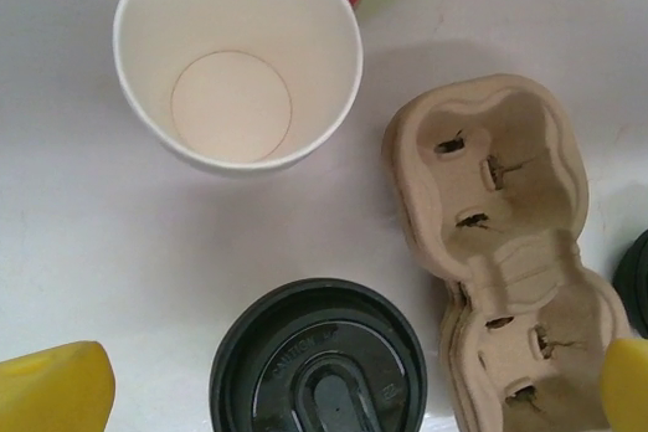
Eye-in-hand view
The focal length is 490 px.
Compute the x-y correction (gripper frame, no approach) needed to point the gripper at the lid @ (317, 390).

Left by 0.013 metres, down by 0.074 metres.

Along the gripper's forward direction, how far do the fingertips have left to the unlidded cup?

Approximately 0.188 metres.

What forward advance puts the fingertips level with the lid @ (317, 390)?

Approximately 0.060 metres.

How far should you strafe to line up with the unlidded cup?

Left by 0.059 metres.

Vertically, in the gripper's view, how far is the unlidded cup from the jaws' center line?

Up by 0.028 metres.

